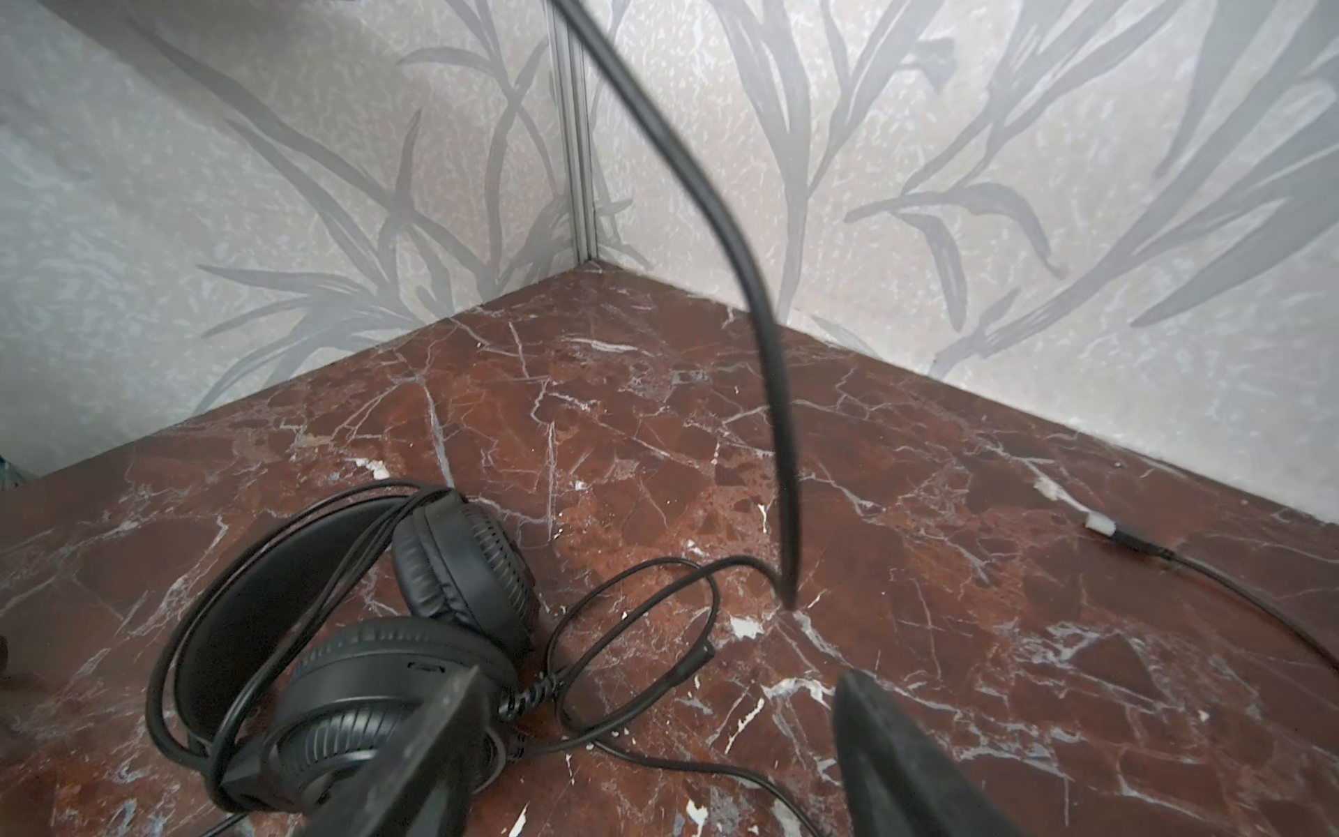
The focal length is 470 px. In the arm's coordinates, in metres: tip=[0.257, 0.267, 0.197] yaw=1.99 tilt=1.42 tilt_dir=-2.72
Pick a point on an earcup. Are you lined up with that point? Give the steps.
Earcup: pixel (462, 573)
Going straight down, the gripper lands: below the image
Gap right in the image ≈ -0.093 m
Gap up in the image ≈ 0.103 m
Image right, in the arm's axes = (cos(yaw), sin(yaw)) = (cos(1.99), sin(1.99)) = (-0.407, 0.913)
Image up, in the arm's axes = (-sin(yaw), cos(yaw)) = (-0.913, -0.407)
Move = gap right * image right + gap up * image up = -0.093 * (-0.407, 0.913) + 0.103 * (-0.913, -0.407) = (-0.056, -0.127) m
New position = tip + move = (0.257, 0.267) + (-0.056, -0.127) = (0.201, 0.140) m
Length of the move = sqrt((-0.056)^2 + (-0.127)^2) = 0.139 m
Lined up (within 0.02 m)? 0.139 >= 0.02, so no
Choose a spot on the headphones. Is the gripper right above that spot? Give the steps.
Headphones: pixel (379, 667)
Going straight down, the gripper lands: below the image
Gap right in the image ≈ -0.112 m
Gap up in the image ≈ 0.056 m
Image right, in the arm's axes = (cos(yaw), sin(yaw)) = (cos(1.99), sin(1.99)) = (-0.407, 0.913)
Image up, in the arm's axes = (-sin(yaw), cos(yaw)) = (-0.913, -0.407)
Move = gap right * image right + gap up * image up = -0.112 * (-0.407, 0.913) + 0.056 * (-0.913, -0.407) = (-0.006, -0.125) m
New position = tip + move = (0.257, 0.267) + (-0.006, -0.125) = (0.251, 0.142) m
Length of the move = sqrt((-0.006)^2 + (-0.125)^2) = 0.125 m
Lined up (within 0.02 m)? 0.125 >= 0.02, so no
